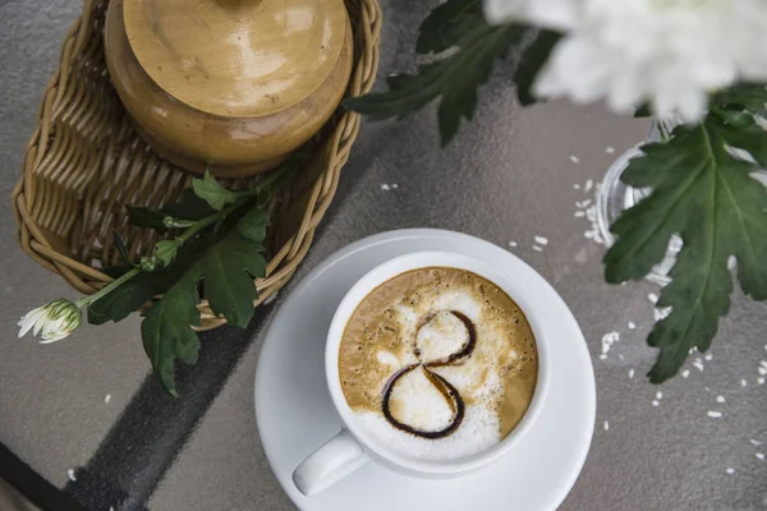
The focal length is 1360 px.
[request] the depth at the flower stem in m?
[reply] 0.577
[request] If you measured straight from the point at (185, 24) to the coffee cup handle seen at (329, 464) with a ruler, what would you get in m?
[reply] 0.198
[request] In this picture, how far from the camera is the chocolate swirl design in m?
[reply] 0.596
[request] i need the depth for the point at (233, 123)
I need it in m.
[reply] 0.601
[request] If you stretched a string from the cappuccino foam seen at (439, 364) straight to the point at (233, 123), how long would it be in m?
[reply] 0.140
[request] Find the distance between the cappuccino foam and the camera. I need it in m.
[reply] 0.600
